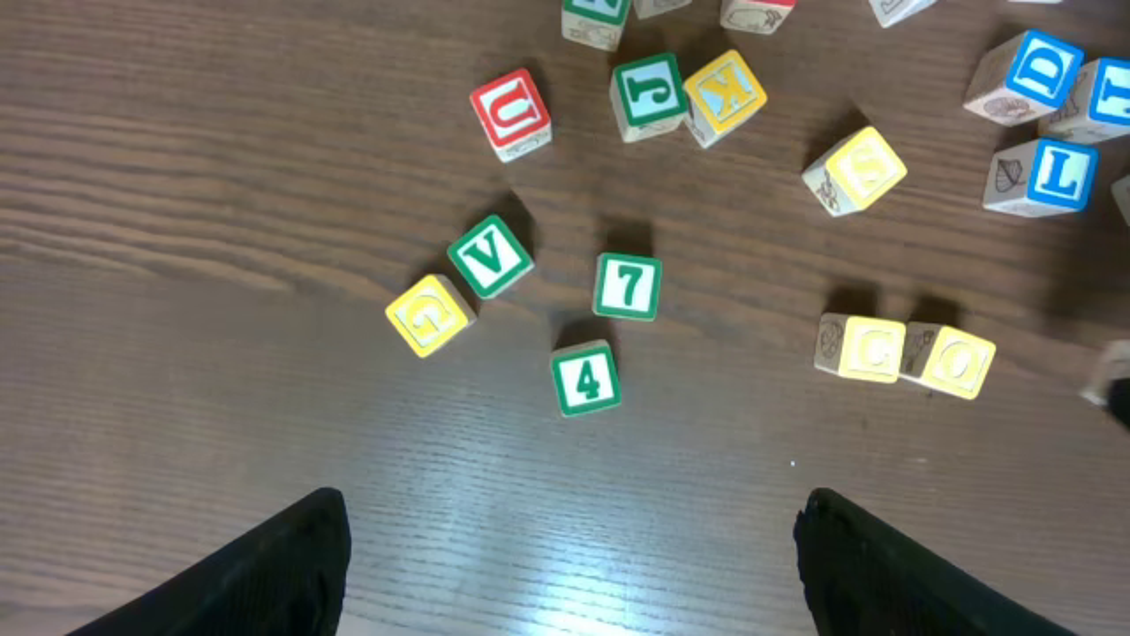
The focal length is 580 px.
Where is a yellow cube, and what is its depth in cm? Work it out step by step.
Location: (429, 315)
Edges: (401, 336), (458, 292)
Span in the image = sqrt((458 - 401)**2 + (336 - 292)**2) = 72 px
True span ~ 3.5 cm
Depth = focal length * true span / span in the image = 580 * 3.5 / 72 = 28.2 cm
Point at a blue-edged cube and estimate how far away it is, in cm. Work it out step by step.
Location: (1042, 174)
Edges: (1034, 216), (1048, 139)
Span in the image = sqrt((1048 - 1034)**2 + (216 - 139)**2) = 78 px
True span ~ 3.7 cm
Depth = focal length * true span / span in the image = 580 * 3.7 / 78 = 27.5 cm
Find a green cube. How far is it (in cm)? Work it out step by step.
Location: (629, 274)
Edges: (595, 283), (660, 290)
Span in the image = sqrt((660 - 595)**2 + (290 - 283)**2) = 65 px
True span ~ 3.1 cm
Depth = focal length * true span / span in the image = 580 * 3.1 / 65 = 27.7 cm
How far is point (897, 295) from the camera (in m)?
0.307
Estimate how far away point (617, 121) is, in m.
0.301
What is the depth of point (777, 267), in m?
0.306
